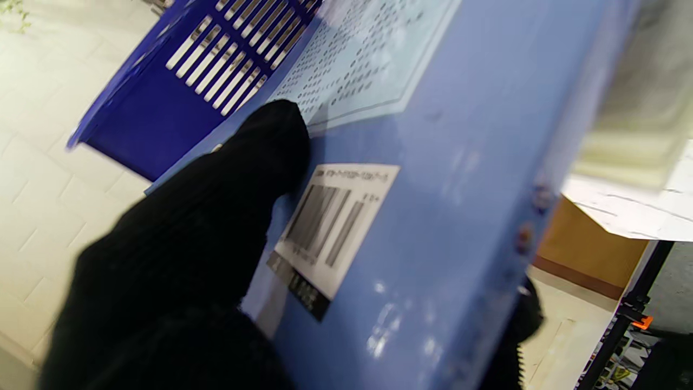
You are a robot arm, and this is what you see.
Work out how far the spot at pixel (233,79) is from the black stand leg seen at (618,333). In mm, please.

Around 757 millimetres.

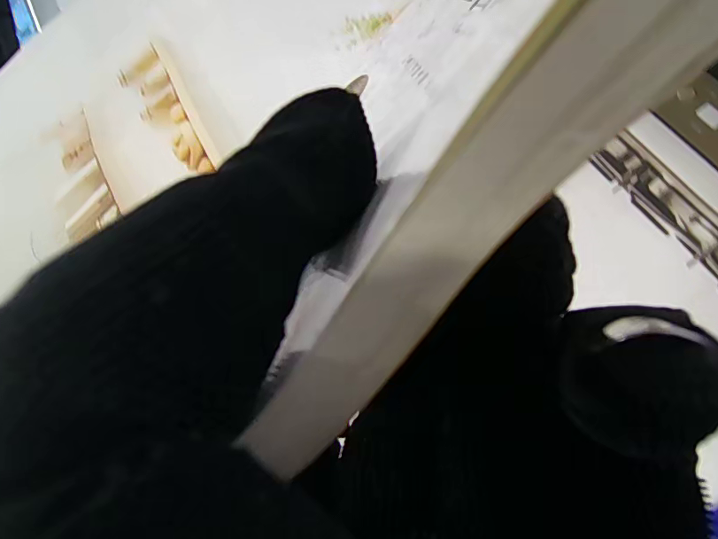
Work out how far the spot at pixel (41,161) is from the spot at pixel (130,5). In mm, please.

Around 362 millimetres.

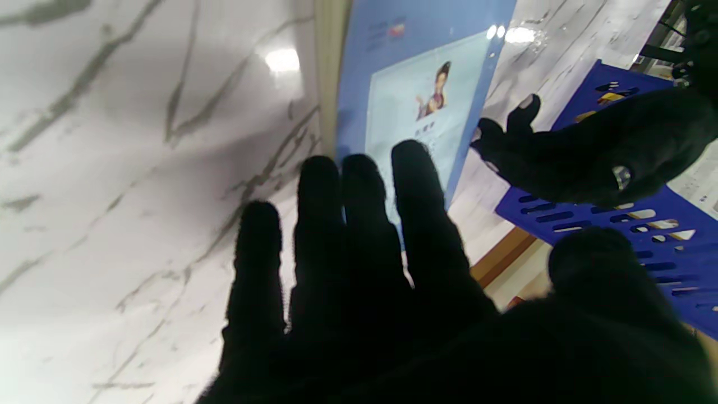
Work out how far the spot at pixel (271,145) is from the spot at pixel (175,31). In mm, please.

Around 53 millimetres.

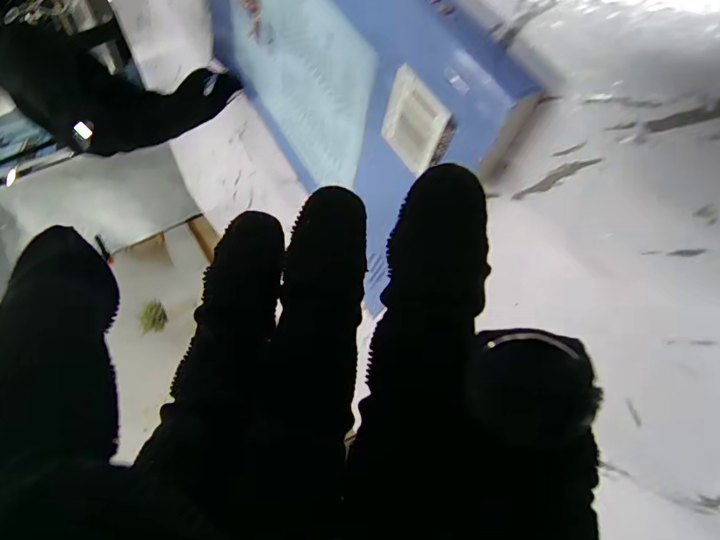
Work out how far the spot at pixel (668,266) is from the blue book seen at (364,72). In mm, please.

Around 113 millimetres.

